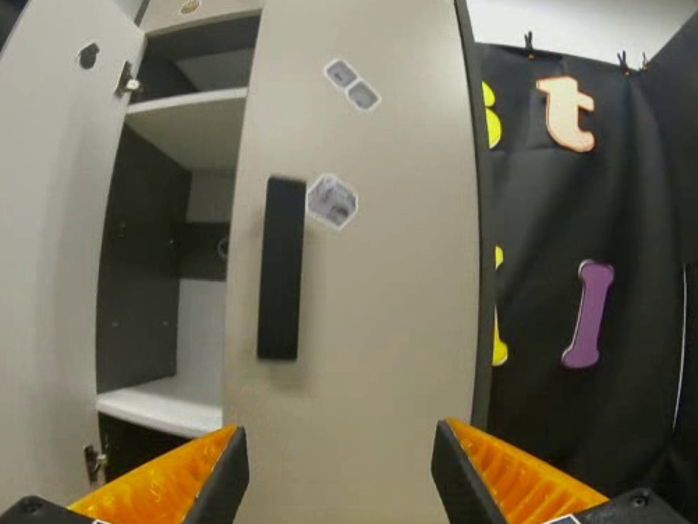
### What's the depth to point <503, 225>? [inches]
About 36.0 in.

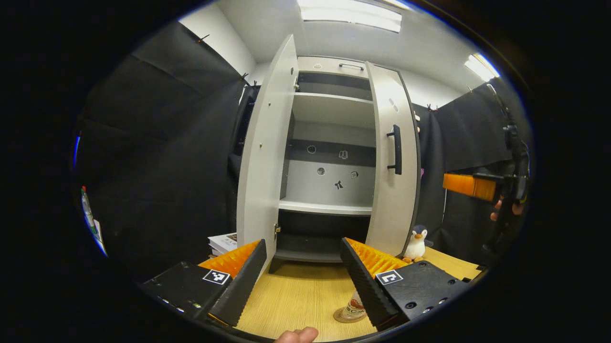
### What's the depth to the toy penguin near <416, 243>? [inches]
About 21.6 in.

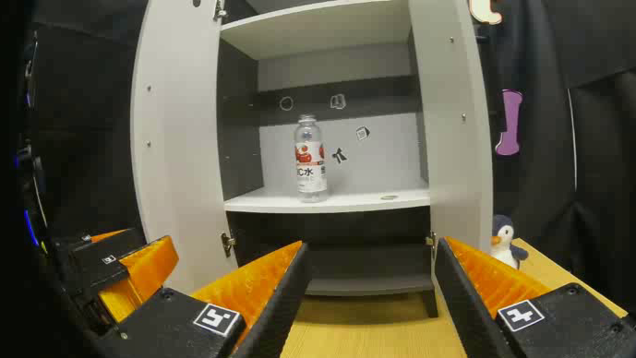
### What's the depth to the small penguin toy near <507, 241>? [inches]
About 20.6 in.

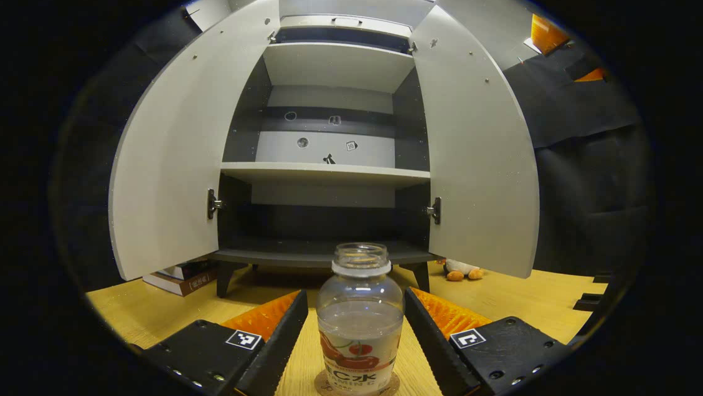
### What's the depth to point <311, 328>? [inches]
About 12.1 in.

